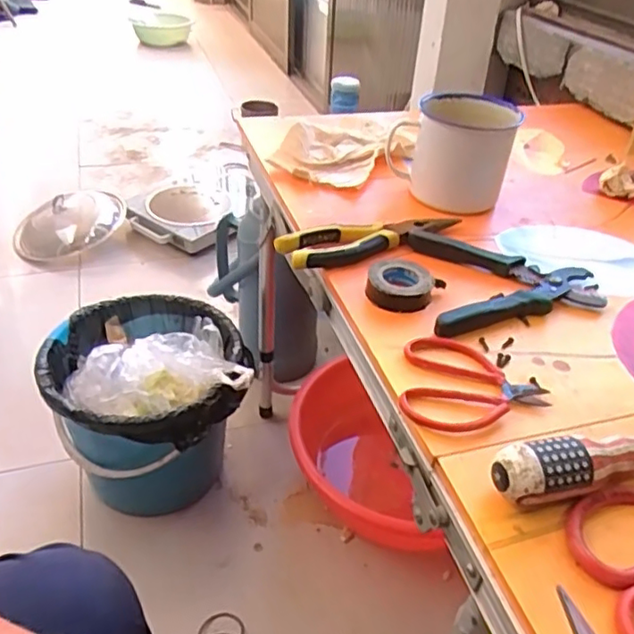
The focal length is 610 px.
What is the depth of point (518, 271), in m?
0.514
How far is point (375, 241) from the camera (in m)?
0.558
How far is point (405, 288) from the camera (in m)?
0.499
